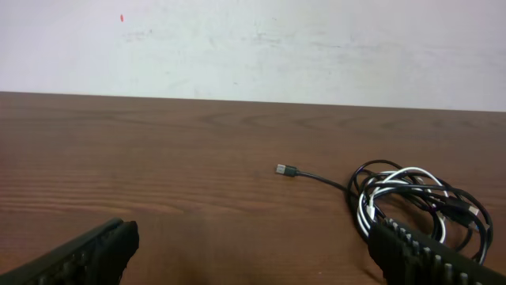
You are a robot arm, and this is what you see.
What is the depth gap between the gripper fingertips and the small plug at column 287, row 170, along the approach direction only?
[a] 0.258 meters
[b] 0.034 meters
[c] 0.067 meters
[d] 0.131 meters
[a] 0.258 meters
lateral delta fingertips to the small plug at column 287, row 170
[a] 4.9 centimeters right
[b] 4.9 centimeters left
[a] 4.9 centimeters right
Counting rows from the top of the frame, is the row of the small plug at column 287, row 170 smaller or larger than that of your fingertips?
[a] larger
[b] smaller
[b] smaller
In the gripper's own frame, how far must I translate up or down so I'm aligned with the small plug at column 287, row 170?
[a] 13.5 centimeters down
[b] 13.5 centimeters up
[a] 13.5 centimeters down
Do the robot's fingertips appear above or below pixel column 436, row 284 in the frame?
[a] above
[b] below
[a] above
